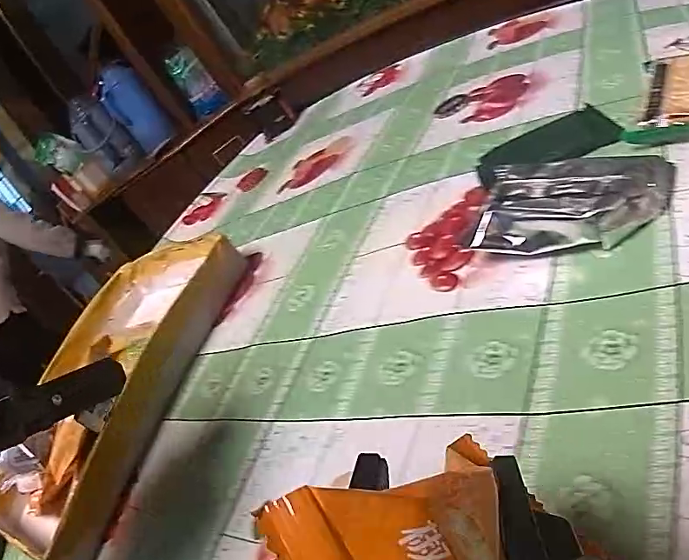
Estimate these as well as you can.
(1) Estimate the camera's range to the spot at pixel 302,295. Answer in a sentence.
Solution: Measured from the camera, the spot at pixel 302,295 is 363 millimetres away.
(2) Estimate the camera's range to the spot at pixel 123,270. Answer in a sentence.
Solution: Measured from the camera, the spot at pixel 123,270 is 536 millimetres away.
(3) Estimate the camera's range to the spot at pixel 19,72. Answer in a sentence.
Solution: Measured from the camera, the spot at pixel 19,72 is 1975 millimetres away.
